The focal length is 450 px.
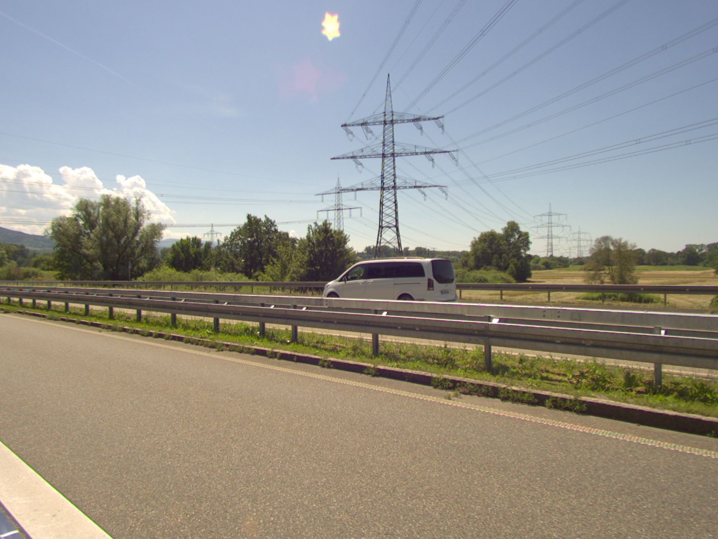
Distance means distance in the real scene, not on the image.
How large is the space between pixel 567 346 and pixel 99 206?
81.5m

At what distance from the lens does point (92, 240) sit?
6758cm

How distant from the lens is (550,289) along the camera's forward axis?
19326 mm

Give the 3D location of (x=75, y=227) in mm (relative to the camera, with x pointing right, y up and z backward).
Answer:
(-45306, 6532, -69436)

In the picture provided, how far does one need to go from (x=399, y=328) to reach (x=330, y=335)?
9.91 feet

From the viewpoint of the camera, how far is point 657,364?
530 centimetres

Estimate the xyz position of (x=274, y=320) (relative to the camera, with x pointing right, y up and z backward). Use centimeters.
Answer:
(-168, -98, -882)

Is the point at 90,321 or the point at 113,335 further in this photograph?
the point at 90,321

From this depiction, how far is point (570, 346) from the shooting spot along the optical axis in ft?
18.4

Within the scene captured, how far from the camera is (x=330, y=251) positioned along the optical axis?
136 feet

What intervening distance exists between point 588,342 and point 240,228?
75734 millimetres

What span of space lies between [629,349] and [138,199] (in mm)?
80179

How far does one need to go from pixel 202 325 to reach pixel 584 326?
918 centimetres

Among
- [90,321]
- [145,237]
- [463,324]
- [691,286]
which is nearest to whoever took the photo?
[463,324]

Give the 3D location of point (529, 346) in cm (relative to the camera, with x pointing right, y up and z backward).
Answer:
(216, -95, -591)

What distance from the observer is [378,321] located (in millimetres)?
7348

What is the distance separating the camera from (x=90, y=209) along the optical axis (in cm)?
7201

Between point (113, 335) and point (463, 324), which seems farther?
point (113, 335)

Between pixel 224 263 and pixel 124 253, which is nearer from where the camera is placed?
pixel 224 263

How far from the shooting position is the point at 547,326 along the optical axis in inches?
252

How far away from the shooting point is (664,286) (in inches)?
670

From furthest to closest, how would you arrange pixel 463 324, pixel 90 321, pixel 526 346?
pixel 90 321 → pixel 463 324 → pixel 526 346

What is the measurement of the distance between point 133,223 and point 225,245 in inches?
591
